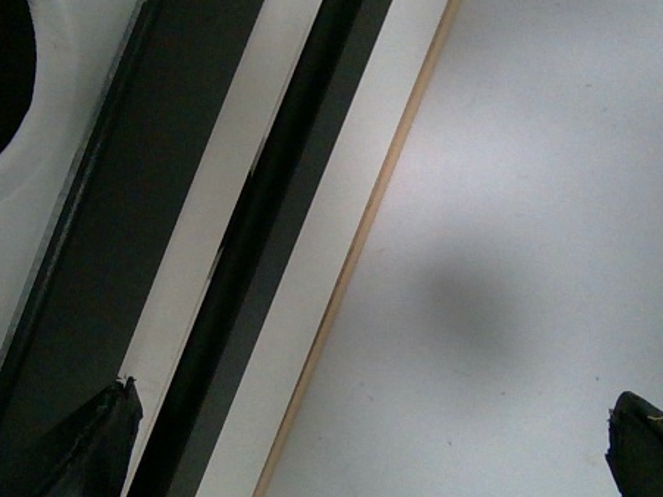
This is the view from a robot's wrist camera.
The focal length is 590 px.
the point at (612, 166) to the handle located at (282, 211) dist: 19.0 cm
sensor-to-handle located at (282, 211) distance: 11.0 cm
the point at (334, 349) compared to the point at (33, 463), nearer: the point at (33, 463)
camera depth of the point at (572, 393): 24.1 cm
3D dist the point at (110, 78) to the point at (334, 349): 19.9 cm
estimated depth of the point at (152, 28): 9.4 cm
